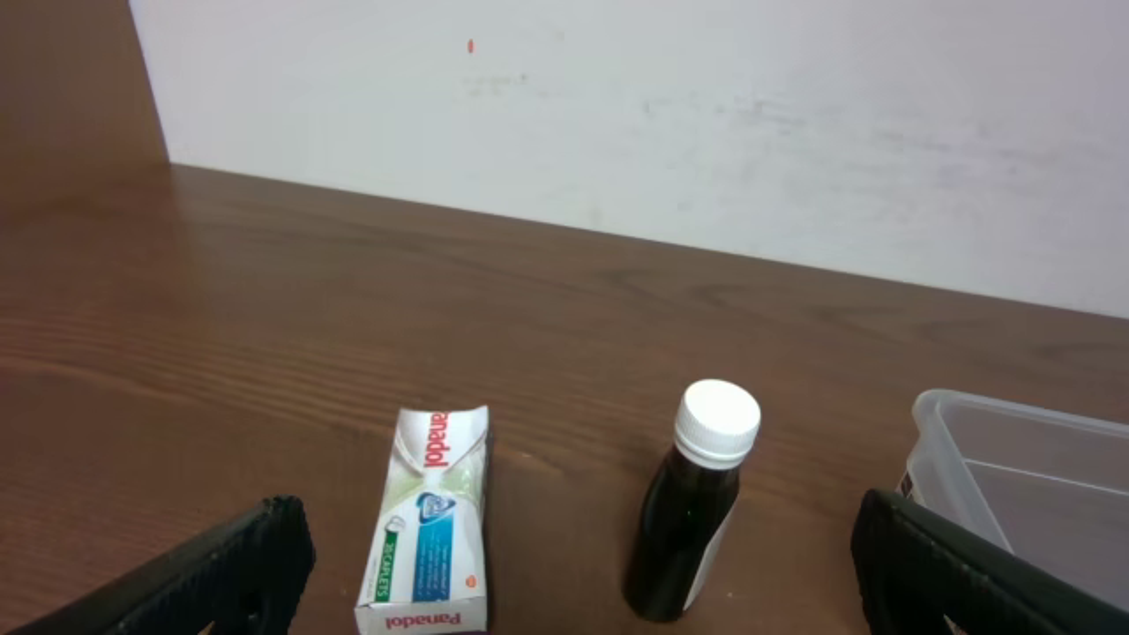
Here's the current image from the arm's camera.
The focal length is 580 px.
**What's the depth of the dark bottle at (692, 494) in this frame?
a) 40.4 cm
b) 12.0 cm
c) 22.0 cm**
c

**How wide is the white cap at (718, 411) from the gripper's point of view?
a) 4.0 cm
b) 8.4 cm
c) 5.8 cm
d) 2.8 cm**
d

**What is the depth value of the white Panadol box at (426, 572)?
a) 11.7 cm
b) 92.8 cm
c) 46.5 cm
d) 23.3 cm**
d

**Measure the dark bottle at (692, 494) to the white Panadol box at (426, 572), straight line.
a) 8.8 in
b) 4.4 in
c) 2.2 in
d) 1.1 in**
b

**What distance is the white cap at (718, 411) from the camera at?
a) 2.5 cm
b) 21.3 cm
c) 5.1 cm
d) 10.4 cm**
b

